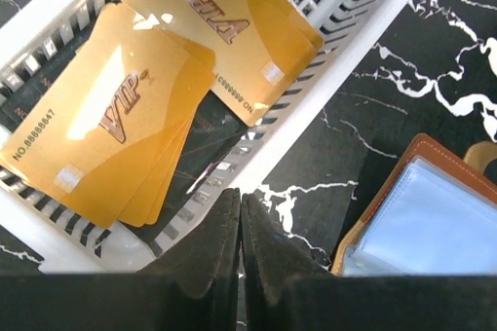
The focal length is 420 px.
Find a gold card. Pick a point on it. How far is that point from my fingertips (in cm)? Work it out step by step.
Where the fingertips would meet: at (239, 201), depth ≈ 14.9 cm
Gold card: at (88, 142), depth ≈ 17.9 cm
Ahead = object depth − fingertip depth = 17.9 − 14.9 = 3.0 cm
Right of the fingertips ≈ -6.4 cm
Down from the fingertips ≈ -2.1 cm
Total distance = √(ahead² + right² + down²) = √(3.0² + (-6.4)² + (-2.1)²) = 7.4 cm
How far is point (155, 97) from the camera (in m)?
0.188
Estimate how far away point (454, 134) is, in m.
0.270
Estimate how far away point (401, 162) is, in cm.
22.7
